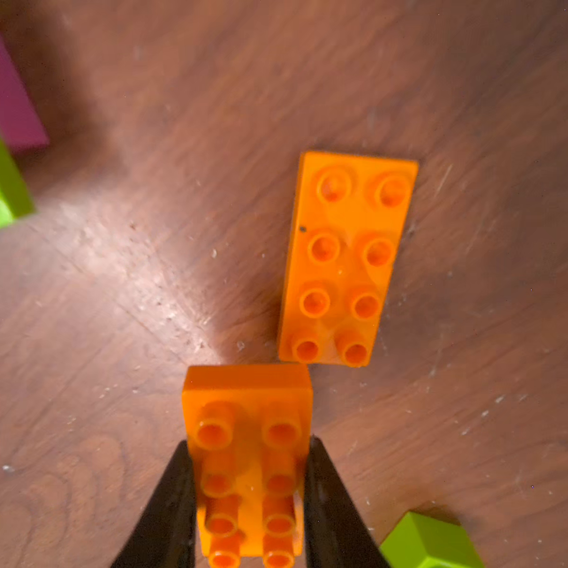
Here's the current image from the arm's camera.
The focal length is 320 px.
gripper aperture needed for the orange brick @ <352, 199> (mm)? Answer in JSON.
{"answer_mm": 30}
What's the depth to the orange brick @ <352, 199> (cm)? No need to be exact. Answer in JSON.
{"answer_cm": 9}
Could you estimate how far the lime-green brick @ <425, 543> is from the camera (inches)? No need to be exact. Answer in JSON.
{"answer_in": 6}
